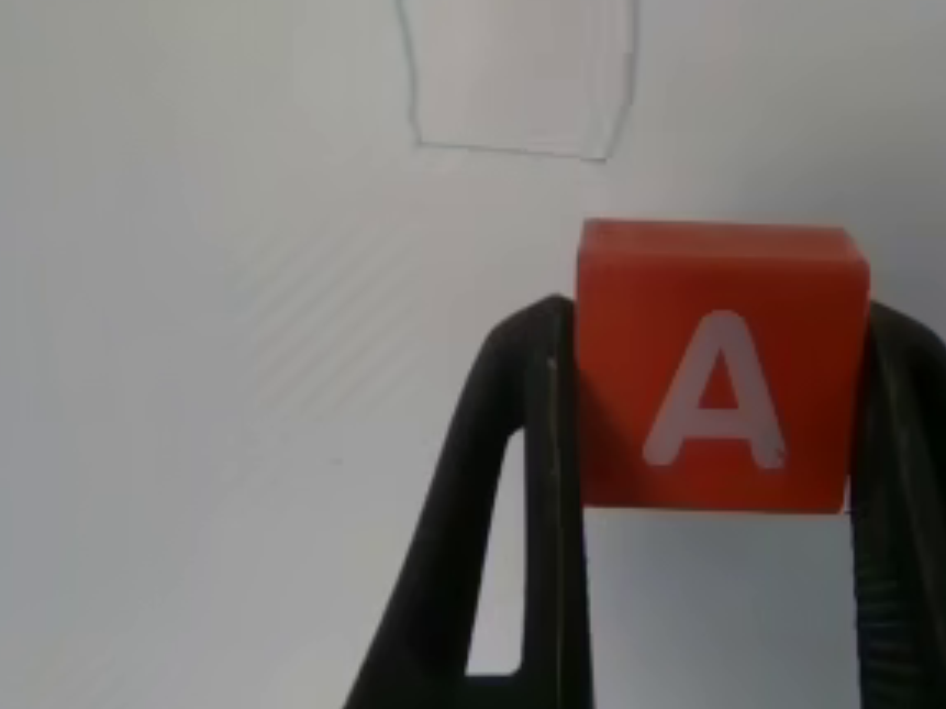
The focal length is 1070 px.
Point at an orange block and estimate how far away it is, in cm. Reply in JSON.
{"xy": [716, 305], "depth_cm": 10.7}
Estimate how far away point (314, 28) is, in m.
0.209
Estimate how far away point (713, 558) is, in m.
0.240
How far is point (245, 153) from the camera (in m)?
0.215
